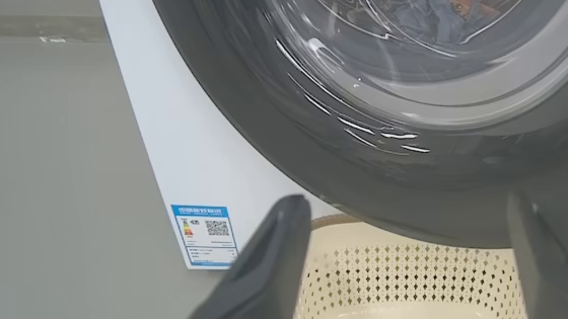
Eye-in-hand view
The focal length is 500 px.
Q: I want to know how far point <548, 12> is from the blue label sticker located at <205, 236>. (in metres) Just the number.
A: 0.474
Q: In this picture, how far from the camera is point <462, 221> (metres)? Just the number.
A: 0.386
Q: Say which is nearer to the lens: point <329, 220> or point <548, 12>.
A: point <548, 12>
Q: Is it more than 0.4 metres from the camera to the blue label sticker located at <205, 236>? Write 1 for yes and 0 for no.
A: 1
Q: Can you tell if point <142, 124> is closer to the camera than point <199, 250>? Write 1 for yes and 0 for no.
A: 1
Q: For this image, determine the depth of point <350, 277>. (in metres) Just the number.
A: 0.616
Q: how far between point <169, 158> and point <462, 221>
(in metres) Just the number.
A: 0.336
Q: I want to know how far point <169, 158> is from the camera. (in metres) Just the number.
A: 0.593
